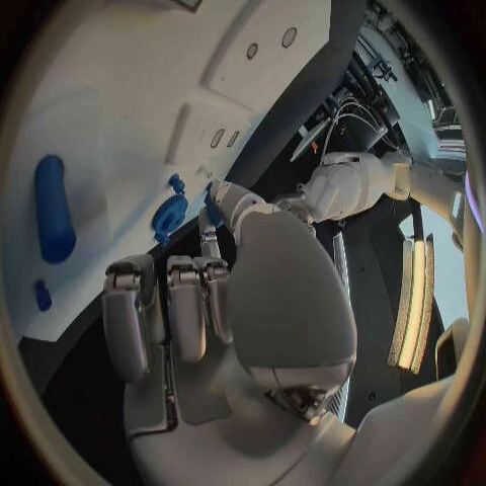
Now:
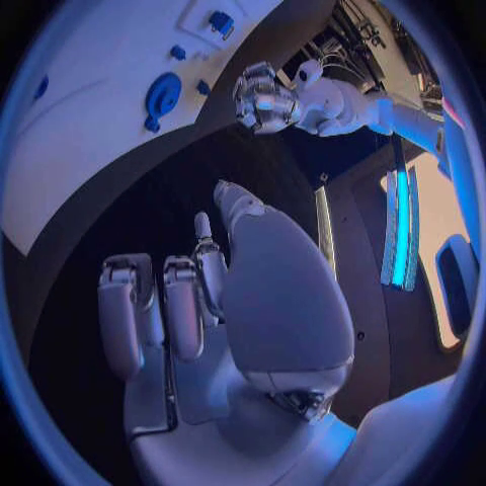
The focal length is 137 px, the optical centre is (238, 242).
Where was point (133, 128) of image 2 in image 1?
[144, 243]
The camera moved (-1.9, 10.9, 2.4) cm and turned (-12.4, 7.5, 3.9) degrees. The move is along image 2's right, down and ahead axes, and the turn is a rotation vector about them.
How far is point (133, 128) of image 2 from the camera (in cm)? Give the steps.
Match in image 1: (144, 243)
Lens distortion: too large to triangulate
Estimated depth: about 14.0 cm
